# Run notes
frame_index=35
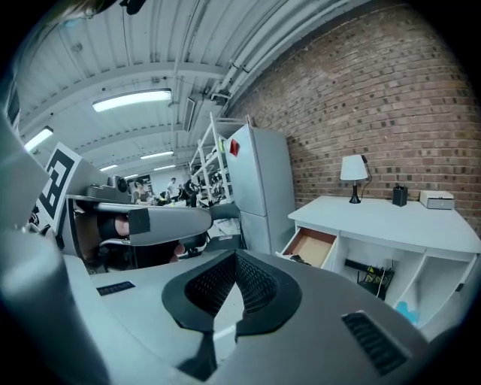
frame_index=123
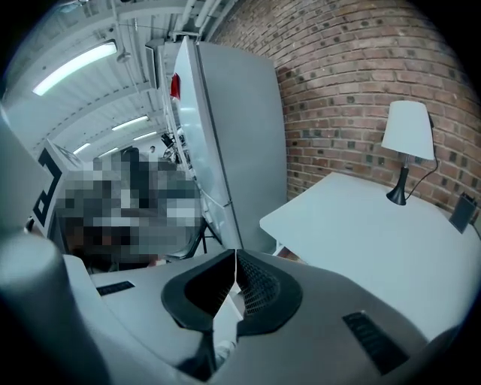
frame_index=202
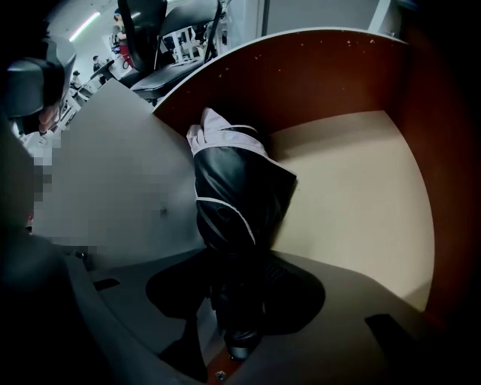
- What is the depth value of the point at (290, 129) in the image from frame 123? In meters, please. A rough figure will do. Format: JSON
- {"value_m": 0.69}
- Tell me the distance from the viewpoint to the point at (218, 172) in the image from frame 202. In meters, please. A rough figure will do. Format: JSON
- {"value_m": 0.08}
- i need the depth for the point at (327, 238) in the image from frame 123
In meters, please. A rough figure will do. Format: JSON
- {"value_m": 0.23}
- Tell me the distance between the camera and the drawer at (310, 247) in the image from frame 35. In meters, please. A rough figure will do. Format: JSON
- {"value_m": 0.70}
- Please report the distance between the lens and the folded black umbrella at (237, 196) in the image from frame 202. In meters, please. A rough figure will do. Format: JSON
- {"value_m": 0.08}
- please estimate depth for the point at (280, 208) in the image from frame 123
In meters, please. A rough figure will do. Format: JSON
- {"value_m": 0.37}
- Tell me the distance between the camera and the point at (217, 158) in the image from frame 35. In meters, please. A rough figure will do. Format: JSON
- {"value_m": 1.59}
